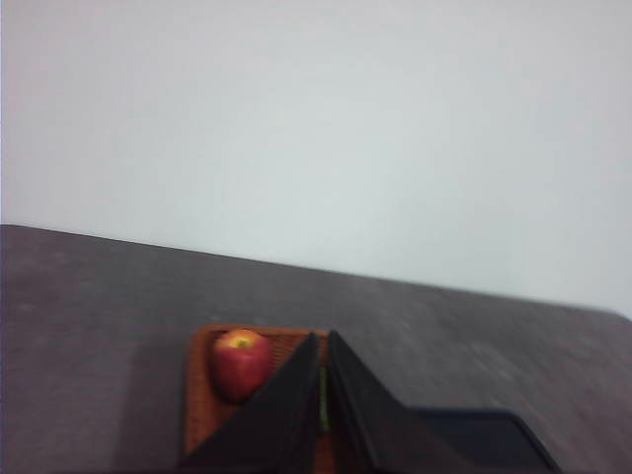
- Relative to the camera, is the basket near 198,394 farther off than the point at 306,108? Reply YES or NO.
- NO.
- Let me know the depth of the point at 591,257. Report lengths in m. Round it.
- 1.06 m.
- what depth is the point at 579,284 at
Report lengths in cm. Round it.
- 109 cm.
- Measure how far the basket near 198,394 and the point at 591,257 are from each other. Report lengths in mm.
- 980 mm.
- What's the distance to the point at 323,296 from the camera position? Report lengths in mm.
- 805 mm.
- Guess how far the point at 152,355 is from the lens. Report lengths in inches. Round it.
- 22 in.
